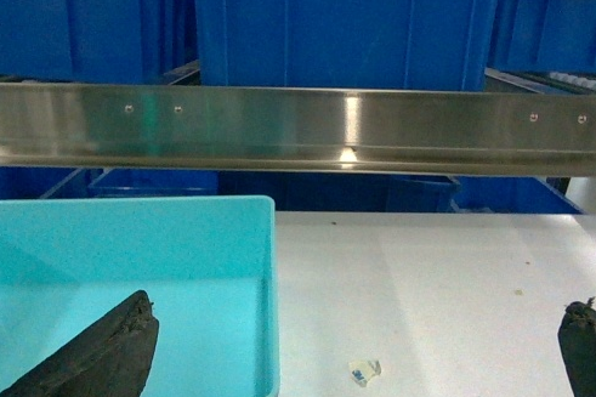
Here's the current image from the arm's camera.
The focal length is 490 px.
Am I to the right of the small scrap at pixel x=364, y=373, meaning I should slide left?
Options: No | Yes
No

Suppose you drive the end effector forward by 100 millimetres. Would you still come up short of the small scrap at pixel x=364, y=373?
Options: Yes | No
Yes

How much should the hand move up or down, in its own frame, to line up with the small scrap at pixel x=364, y=373?
Options: 274 millimetres up | 274 millimetres down
274 millimetres down

